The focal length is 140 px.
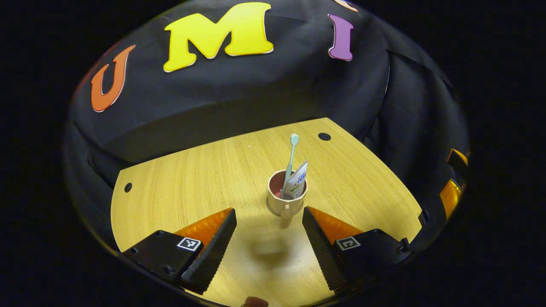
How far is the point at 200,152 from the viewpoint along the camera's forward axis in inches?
19.60

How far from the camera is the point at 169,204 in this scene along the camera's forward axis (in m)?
0.333

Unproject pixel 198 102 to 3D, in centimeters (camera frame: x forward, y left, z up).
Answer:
(36.8, 23.8, 19.8)

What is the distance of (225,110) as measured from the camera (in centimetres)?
42.6

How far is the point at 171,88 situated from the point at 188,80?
67 mm

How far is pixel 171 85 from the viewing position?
0.288m

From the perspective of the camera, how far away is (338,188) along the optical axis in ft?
1.245

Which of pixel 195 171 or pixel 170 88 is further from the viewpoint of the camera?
pixel 195 171

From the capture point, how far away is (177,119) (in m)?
0.382

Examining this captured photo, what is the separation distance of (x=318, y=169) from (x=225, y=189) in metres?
0.309

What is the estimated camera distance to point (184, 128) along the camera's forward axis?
417 mm

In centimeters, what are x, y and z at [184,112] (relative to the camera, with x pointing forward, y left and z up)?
(37.4, 29.6, 17.0)

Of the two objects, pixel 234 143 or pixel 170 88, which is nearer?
pixel 170 88

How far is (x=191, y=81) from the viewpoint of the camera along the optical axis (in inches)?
12.06

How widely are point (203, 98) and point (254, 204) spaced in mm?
400

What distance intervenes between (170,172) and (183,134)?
0.180 metres

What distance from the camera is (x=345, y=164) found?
17.44 inches

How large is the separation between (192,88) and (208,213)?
43.3cm

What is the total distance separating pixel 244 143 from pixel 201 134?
177 millimetres

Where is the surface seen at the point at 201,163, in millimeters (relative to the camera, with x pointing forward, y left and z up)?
(457, 257, -30)
